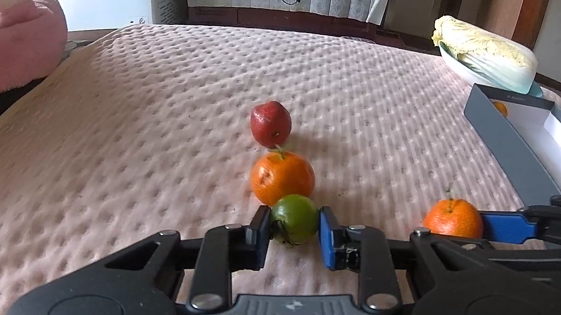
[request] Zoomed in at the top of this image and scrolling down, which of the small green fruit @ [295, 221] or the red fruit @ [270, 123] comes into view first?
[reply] The red fruit
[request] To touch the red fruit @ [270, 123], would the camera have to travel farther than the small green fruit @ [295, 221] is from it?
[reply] Yes
